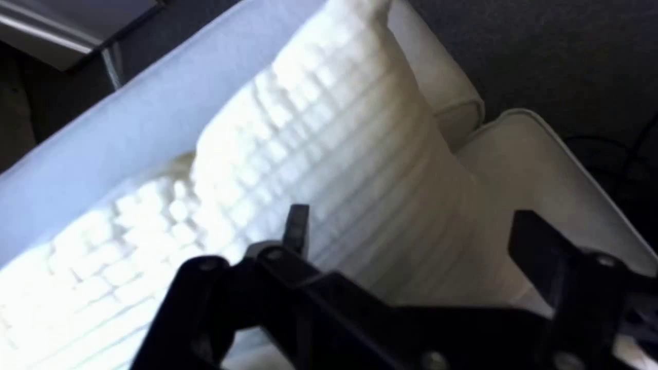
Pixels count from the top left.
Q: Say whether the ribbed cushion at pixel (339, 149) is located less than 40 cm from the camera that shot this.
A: yes
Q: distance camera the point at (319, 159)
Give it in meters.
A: 0.210
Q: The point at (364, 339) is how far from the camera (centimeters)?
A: 7.6
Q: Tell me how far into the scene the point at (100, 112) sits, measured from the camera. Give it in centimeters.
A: 42.5
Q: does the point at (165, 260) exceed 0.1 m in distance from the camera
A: yes
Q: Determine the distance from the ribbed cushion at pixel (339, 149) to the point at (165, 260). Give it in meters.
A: 0.122
